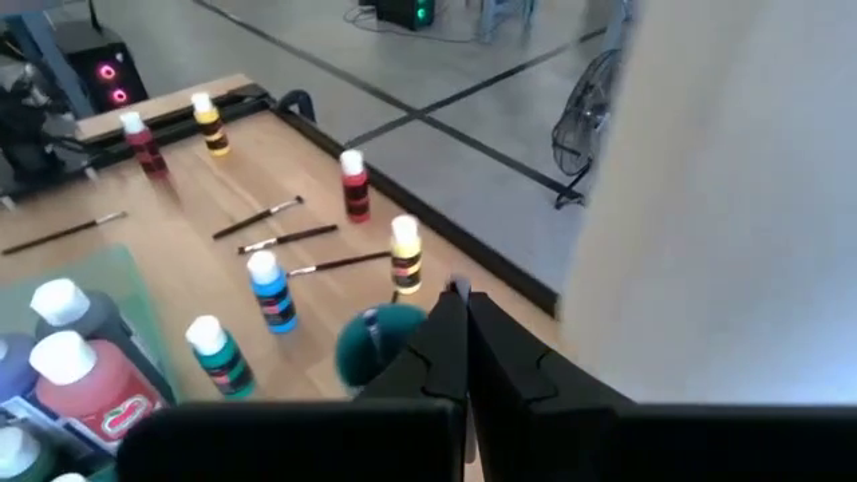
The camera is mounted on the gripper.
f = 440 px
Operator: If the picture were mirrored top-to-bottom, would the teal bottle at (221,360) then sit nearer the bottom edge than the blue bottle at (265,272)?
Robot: no
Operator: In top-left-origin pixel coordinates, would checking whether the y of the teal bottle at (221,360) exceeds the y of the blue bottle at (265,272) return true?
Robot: yes
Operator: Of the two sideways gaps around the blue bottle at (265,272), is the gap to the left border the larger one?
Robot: no
